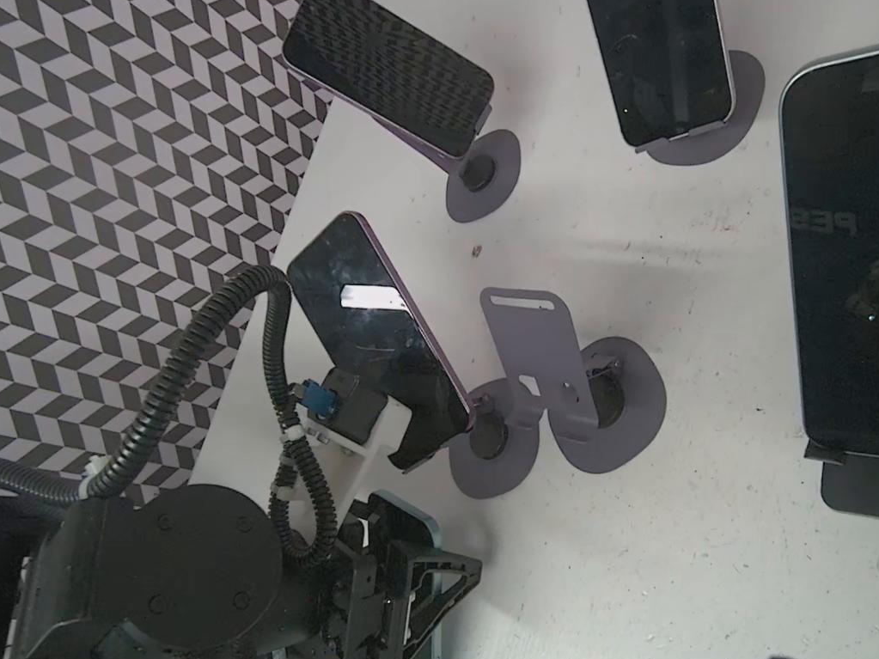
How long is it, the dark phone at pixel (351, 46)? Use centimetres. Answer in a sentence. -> The estimate for the length of the dark phone at pixel (351, 46) is 15.3 centimetres.
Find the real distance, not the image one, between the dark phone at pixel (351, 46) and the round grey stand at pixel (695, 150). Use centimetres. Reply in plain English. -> Straight-line distance, the dark phone at pixel (351, 46) to the round grey stand at pixel (695, 150): 26.1 centimetres.
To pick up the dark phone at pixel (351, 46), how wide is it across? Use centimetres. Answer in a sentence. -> Side to side, the width of the dark phone at pixel (351, 46) is about 7.3 centimetres.
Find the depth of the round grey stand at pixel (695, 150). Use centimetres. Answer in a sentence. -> From the viewpoint of this photo, the round grey stand at pixel (695, 150) is 38.5 centimetres away.
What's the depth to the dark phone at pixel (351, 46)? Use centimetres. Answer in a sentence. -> From the viewpoint of this photo, the dark phone at pixel (351, 46) is 43.2 centimetres away.
